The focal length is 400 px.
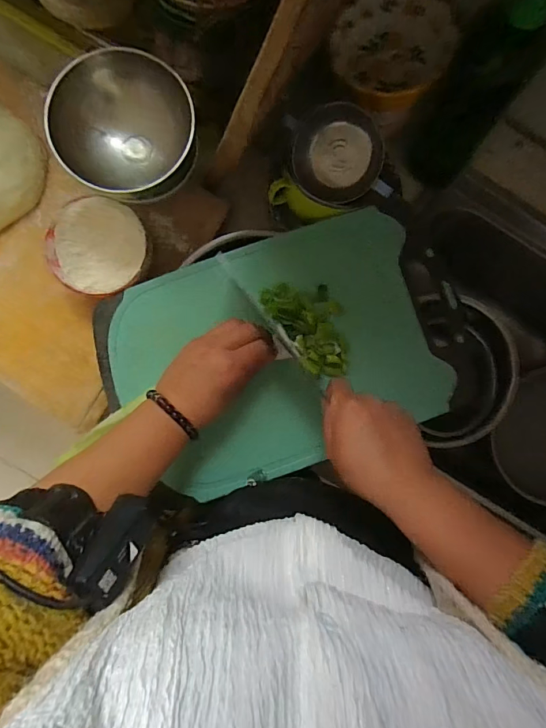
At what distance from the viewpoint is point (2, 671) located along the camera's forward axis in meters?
0.235

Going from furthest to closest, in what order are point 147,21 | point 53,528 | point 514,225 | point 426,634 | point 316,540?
1. point 514,225
2. point 147,21
3. point 316,540
4. point 53,528
5. point 426,634

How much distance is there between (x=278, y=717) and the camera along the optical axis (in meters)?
0.180

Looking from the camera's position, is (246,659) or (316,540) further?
(316,540)

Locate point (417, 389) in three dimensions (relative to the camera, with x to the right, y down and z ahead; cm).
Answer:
(17.7, 3.1, 48.1)

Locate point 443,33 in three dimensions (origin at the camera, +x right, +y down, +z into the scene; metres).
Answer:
(0.201, -0.389, 0.449)

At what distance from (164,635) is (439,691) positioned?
13.5 centimetres

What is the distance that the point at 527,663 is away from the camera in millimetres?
230

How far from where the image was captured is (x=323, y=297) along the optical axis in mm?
475

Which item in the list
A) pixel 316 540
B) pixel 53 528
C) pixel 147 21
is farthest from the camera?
pixel 147 21

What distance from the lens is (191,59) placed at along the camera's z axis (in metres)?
0.499

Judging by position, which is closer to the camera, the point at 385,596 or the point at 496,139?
the point at 385,596

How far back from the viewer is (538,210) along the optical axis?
58.4 cm

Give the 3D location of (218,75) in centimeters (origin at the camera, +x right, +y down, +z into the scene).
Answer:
(-6.7, -35.9, 48.4)

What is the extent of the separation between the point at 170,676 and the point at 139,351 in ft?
1.130

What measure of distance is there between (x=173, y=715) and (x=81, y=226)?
1.595ft

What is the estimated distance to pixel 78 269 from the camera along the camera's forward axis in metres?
0.495

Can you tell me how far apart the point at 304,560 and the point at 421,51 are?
0.578 m

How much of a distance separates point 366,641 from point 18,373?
1.668 ft

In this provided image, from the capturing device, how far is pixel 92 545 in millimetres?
284

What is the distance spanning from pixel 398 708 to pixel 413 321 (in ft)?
1.234

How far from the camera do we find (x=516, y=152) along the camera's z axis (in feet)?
1.813

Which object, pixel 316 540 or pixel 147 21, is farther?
pixel 147 21
